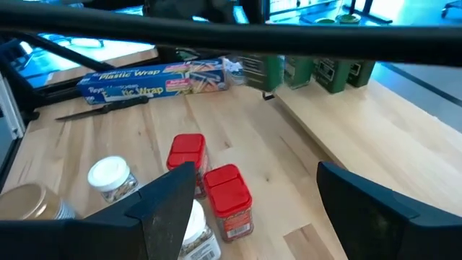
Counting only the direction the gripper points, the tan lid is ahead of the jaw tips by 12 cm.
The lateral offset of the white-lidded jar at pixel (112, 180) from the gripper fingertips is 15 cm to the left.
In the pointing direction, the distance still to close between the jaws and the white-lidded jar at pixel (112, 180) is 14 cm.
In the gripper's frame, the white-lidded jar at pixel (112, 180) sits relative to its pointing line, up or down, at 9 cm down.
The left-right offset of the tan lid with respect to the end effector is 25 cm to the left.
